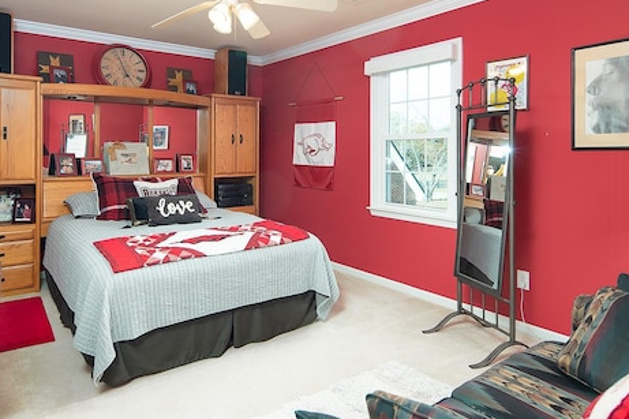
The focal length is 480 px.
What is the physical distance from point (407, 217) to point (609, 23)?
208cm

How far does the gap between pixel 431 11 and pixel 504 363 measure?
3129 millimetres

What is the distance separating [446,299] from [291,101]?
2999 mm

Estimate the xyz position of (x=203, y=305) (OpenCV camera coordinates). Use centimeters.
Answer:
(-69, 60, 297)

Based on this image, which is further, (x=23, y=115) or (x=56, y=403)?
(x=23, y=115)

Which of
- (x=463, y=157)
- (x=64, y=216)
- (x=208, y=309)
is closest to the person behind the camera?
(x=208, y=309)

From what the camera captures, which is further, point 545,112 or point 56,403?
point 545,112

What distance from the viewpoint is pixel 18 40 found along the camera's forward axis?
461cm

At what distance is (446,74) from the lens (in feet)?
13.7

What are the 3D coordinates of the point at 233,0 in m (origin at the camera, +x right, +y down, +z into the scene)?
(-0.49, -1.25, 2.92)

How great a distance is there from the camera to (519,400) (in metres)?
1.68

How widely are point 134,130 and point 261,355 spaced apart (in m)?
3.26

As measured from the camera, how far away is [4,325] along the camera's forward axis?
347 cm

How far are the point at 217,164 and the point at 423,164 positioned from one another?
2.37m

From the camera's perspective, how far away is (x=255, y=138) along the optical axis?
5846mm

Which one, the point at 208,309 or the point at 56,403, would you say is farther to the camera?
the point at 208,309

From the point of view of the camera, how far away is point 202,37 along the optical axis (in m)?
5.25

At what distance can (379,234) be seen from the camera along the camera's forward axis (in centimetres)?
479

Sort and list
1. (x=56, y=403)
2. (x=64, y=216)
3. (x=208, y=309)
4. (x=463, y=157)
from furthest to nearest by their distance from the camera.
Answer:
1. (x=64, y=216)
2. (x=463, y=157)
3. (x=208, y=309)
4. (x=56, y=403)

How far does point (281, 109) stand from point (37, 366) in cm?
405

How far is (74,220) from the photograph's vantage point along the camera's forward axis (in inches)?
165

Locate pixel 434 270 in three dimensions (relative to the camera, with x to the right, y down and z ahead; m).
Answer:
(1.05, 0.54, 4.27)

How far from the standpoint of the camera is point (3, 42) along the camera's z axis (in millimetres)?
4215
